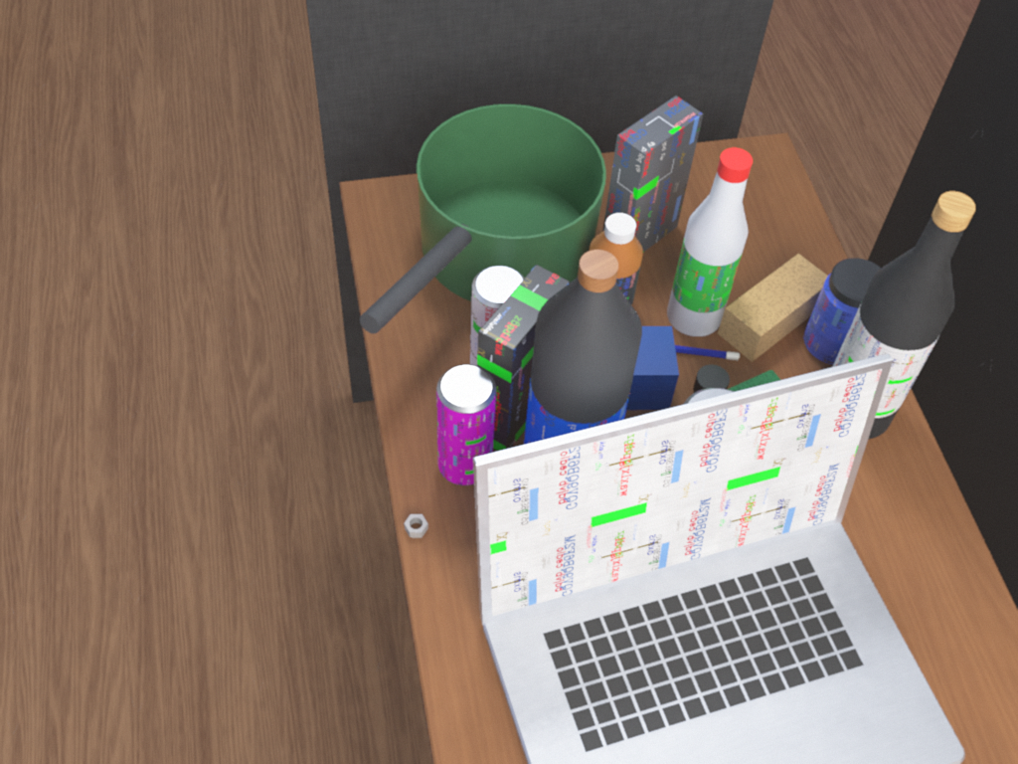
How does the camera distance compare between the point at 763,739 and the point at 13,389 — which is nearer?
the point at 763,739

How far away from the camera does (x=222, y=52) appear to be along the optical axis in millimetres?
2510

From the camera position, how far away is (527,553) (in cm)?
99.7

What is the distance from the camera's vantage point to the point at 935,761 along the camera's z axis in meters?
1.00

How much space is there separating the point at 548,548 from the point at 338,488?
0.95 meters

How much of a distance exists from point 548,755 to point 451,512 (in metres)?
0.25

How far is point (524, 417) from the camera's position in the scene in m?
1.16

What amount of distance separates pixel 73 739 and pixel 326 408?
0.65 m

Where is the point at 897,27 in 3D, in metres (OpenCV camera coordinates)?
(0.876, -0.800, 2.657)

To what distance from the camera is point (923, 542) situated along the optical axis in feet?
3.72

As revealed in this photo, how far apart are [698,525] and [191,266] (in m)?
1.38

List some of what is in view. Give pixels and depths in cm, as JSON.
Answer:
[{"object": "laptop", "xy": [700, 588], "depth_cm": 108.0}, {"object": "box", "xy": [654, 169], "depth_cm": 122.1}]

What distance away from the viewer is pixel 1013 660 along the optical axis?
41.98 inches

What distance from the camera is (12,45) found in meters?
2.50

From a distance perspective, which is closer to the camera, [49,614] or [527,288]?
[527,288]

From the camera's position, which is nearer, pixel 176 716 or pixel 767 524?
pixel 767 524

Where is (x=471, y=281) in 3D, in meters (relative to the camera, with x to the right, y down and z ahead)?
(-0.040, -0.107, 1.254)

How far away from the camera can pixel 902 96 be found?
2519 millimetres
